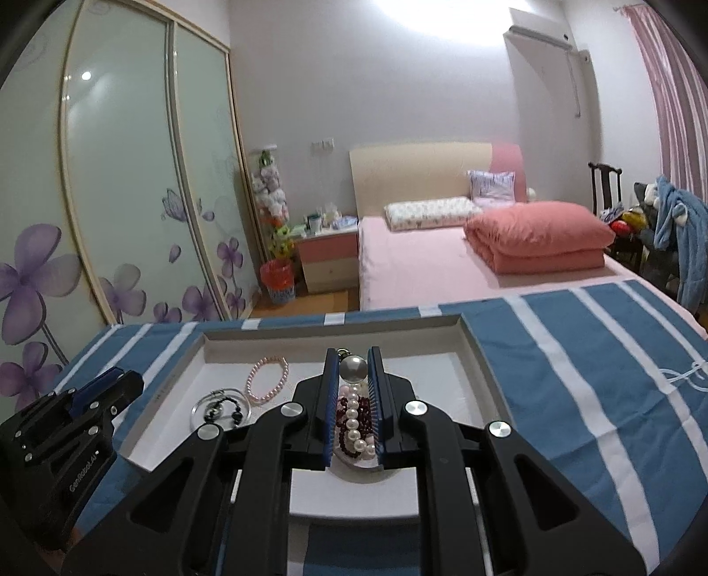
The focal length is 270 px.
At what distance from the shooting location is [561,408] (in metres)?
0.174

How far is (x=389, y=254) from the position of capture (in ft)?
4.592

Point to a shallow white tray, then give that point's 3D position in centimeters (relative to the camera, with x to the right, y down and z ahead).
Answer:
(479,359), at (11.4, 6.5, 22.4)

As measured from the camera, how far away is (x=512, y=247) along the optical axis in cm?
96.4

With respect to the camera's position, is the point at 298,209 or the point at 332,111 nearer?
the point at 332,111

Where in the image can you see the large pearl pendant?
[352, 368]

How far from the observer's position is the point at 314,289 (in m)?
2.079

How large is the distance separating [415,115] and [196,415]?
225.4 cm

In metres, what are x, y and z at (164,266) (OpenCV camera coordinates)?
(-0.929, -0.101, 1.105)

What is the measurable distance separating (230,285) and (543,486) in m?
1.895

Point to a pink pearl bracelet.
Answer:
[266, 379]

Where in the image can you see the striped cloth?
(597, 354)

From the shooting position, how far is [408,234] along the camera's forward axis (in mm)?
1638

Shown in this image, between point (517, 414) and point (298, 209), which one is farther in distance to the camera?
point (298, 209)

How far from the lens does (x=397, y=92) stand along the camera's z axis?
1723 millimetres

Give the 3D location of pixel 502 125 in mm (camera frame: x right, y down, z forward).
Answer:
(1257, -1372, 1761)

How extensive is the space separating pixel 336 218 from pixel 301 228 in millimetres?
278

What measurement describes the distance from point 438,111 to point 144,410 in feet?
7.743

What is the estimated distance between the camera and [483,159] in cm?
184.9

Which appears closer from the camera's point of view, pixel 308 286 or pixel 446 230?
pixel 446 230

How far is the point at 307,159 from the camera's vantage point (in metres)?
1.983
